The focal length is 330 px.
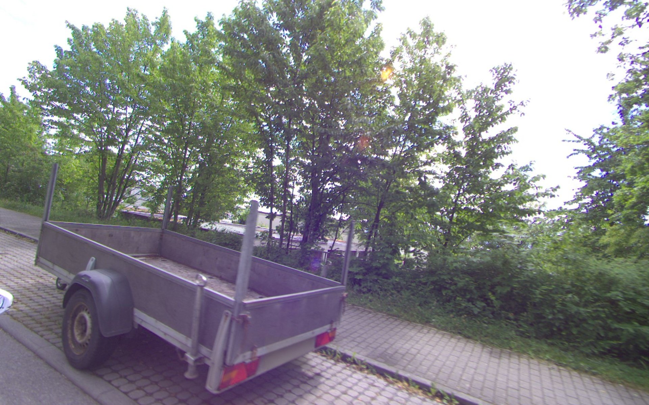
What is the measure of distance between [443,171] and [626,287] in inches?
173

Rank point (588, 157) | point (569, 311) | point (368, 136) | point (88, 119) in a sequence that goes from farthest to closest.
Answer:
1. point (588, 157)
2. point (88, 119)
3. point (368, 136)
4. point (569, 311)

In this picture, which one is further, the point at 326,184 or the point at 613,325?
the point at 326,184

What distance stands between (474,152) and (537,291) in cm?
370

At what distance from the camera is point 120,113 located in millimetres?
11617

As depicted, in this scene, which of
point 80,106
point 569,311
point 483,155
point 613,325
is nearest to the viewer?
point 613,325

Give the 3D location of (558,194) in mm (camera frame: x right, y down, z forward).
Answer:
(5230, -371, 7497)

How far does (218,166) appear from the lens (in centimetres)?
1035

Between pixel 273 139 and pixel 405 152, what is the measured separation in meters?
3.42

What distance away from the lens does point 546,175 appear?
27.7 feet

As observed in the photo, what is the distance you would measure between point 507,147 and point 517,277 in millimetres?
2850

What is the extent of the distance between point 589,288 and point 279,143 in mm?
7186

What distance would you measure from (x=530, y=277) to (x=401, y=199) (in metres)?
2.66

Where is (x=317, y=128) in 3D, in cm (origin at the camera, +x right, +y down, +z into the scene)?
(-16, -153, 637)

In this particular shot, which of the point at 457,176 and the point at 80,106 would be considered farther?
the point at 80,106

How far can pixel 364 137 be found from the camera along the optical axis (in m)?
6.54

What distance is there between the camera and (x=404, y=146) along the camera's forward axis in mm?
7726

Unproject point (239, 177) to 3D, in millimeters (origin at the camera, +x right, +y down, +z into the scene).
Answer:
(-2939, -1120, 11385)

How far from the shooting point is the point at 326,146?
315 inches

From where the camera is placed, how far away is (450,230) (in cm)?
835

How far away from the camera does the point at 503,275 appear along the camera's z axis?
5787 millimetres

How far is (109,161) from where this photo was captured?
1303cm

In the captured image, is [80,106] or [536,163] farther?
[80,106]
